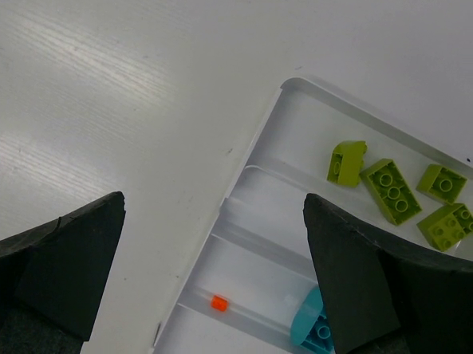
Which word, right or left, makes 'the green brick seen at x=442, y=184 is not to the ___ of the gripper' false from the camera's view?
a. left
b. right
b.
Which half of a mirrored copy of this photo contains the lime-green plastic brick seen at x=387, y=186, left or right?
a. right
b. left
b.
